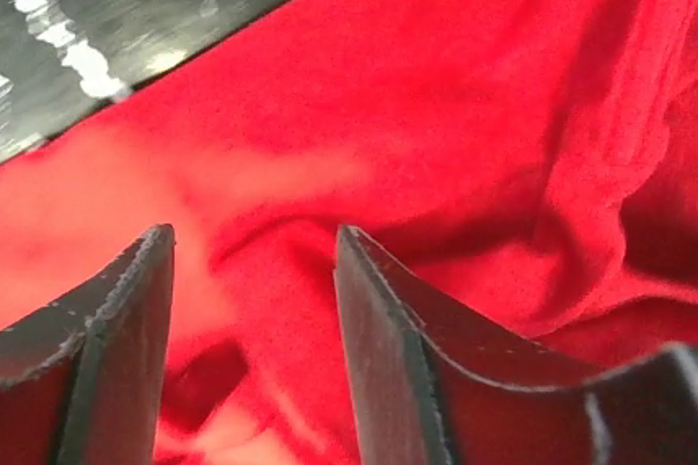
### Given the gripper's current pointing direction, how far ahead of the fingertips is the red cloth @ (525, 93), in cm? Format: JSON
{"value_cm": 5.2}

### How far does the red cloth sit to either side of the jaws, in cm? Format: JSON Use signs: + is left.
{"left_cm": -7.9}

